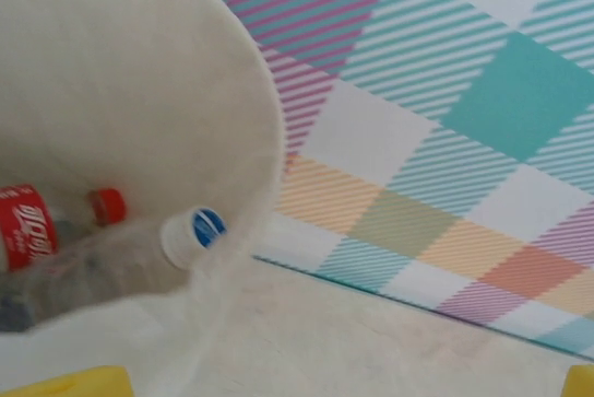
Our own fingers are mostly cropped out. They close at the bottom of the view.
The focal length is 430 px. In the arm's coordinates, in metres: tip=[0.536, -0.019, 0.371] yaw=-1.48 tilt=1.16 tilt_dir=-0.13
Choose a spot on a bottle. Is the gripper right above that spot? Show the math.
Bottle: at (42, 220)
Where the gripper would land: below the image
Error right in the image ≈ -0.134 m
Error up in the image ≈ 0.169 m
Image right, in the arm's axes = (cos(yaw), sin(yaw)) = (cos(-1.48), sin(-1.48)) = (0.091, -0.996)
Image up, in the arm's axes = (-sin(yaw), cos(yaw)) = (0.996, 0.091)
Move = error right * image right + error up * image up = -0.134 * (0.091, -0.996) + 0.169 * (0.996, 0.091) = (0.156, 0.149) m
Goal = tip + move = (0.536, -0.019) + (0.156, 0.149) = (0.692, 0.130) m
Length of the move = sqrt(0.156^2 + 0.149^2) = 0.216 m
Lined up (within 0.02 m)? 0.216 >= 0.02, so no
